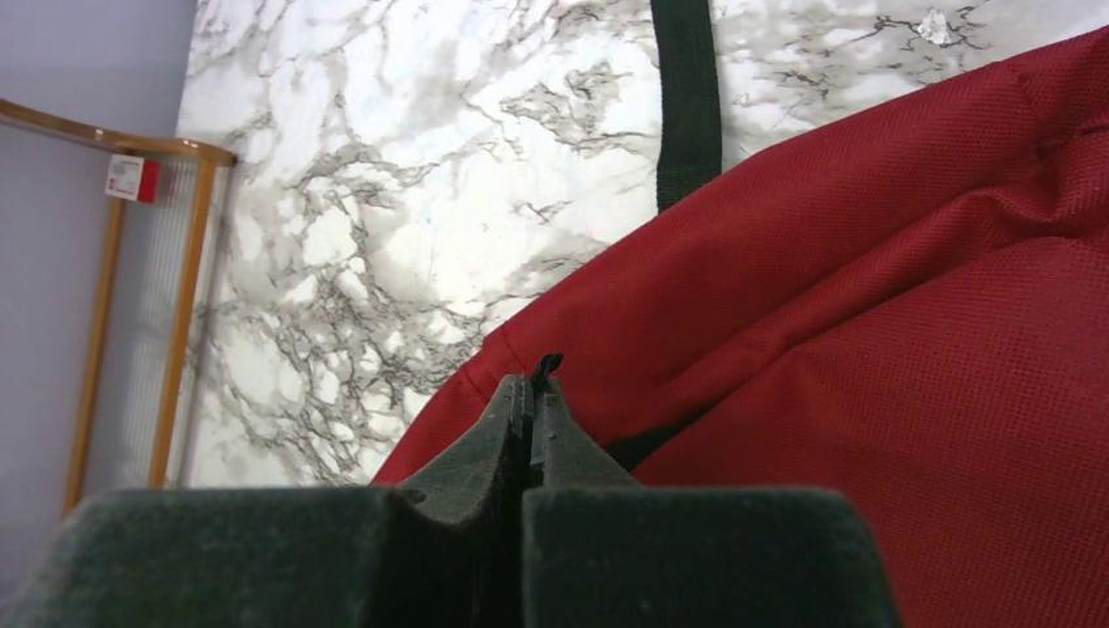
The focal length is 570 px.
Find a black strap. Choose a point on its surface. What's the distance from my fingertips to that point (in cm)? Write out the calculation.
Where the fingertips would meet: pixel (537, 389), depth ~ 14.9 cm
Black strap: pixel (679, 164), depth ~ 23.9 cm
Forward = object depth - fingertip depth = 23.9 - 14.9 = 9.0 cm
Right of the fingertips ~ 5.7 cm
Down from the fingertips ~ -8.3 cm
Distance = sqrt(forward**2 + right**2 + down**2) = sqrt(9.0**2 + 5.7**2 + (-8.3)**2) = 13.5 cm
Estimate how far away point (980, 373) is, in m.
0.163
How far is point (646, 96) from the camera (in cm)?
25.2
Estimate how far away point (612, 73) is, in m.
0.263
